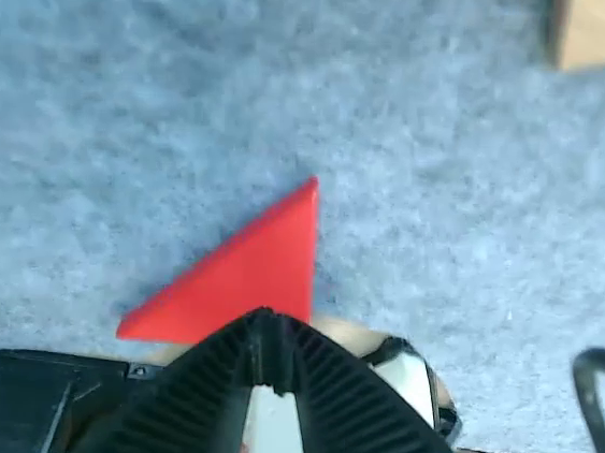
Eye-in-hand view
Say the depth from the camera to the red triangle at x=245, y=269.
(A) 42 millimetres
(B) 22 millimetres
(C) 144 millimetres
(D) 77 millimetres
(C)

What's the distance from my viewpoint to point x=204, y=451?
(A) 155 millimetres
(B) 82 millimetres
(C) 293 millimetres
(B)

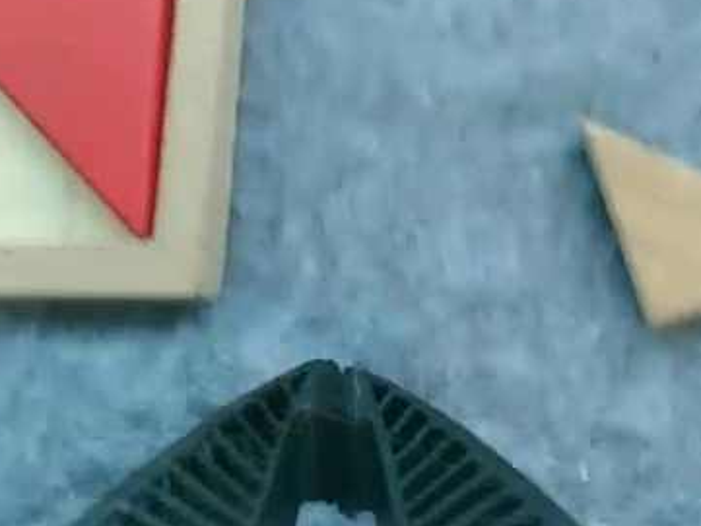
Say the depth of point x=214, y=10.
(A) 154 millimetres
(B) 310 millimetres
(A)

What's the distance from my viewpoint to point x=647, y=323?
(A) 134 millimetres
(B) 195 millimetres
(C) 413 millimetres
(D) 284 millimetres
(A)

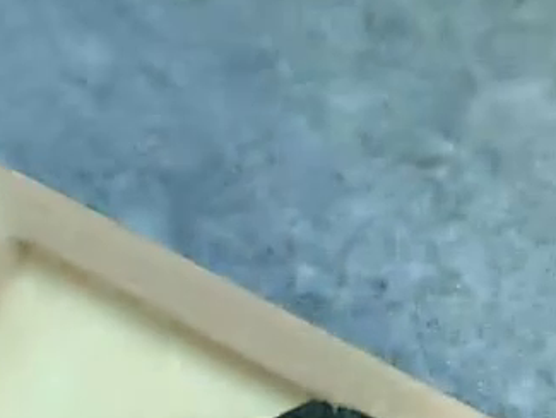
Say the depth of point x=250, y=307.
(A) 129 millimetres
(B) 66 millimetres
(A)

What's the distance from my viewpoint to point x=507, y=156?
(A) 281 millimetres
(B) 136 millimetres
(B)

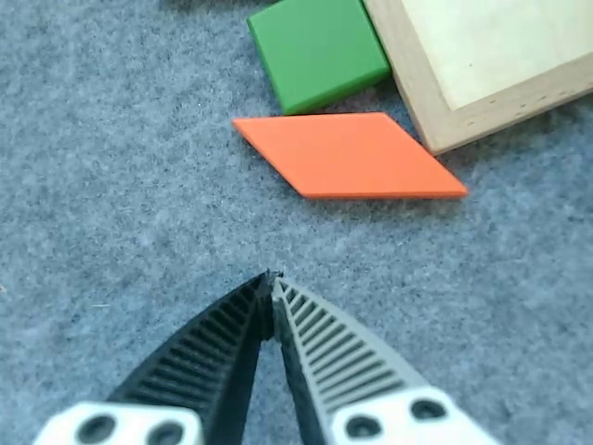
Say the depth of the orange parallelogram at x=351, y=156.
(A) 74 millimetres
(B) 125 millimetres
(B)

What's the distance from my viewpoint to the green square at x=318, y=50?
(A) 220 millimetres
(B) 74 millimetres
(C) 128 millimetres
(C)

